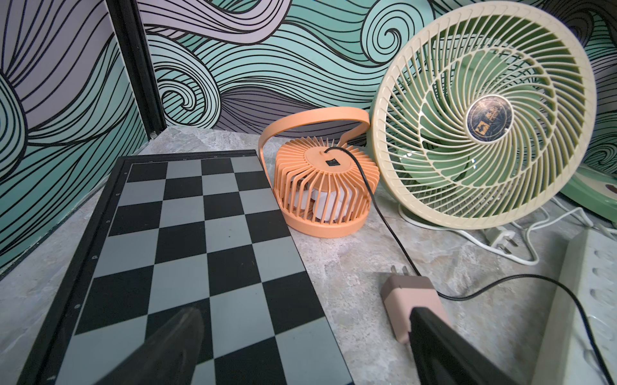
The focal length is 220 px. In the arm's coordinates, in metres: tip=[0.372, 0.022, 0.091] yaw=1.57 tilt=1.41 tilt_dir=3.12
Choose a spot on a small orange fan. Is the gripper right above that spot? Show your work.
Small orange fan: pixel (322, 195)
Going straight down, the gripper lands at: (295, 360)
Error right in the picture ≈ 0.022 m
Error up in the picture ≈ 0.134 m
Picture right, in the arm's axes = (cos(yaw), sin(yaw)) = (cos(1.57), sin(1.57)) = (0.001, 1.000)
Picture up, in the arm's axes = (-sin(yaw), cos(yaw)) = (-1.000, 0.001)
Move = error right * picture right + error up * picture up = 0.022 * (0.001, 1.000) + 0.134 * (-1.000, 0.001) = (-0.134, 0.022) m
Target = tip + move = (0.372, 0.022) + (-0.134, 0.022) = (0.238, 0.044) m
Length of the move = sqrt((-0.134)^2 + 0.022^2) = 0.136 m
Lined up (within 0.02 m)? 0.136 >= 0.02, so no
